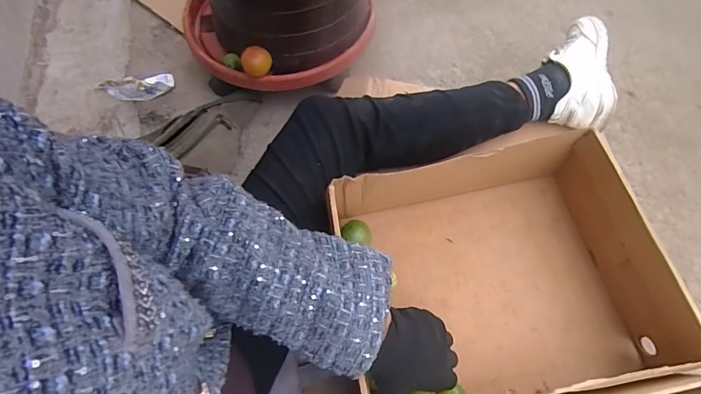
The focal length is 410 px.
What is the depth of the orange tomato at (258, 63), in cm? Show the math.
Endpoints: (240, 60), (272, 60)
Physical span: about 5.3 cm
Span in pixels = 272 - 240 = 32 px
Depth = focal length * physical span / span in pixels = 410 * 5.3 / 32 = 67.9 cm
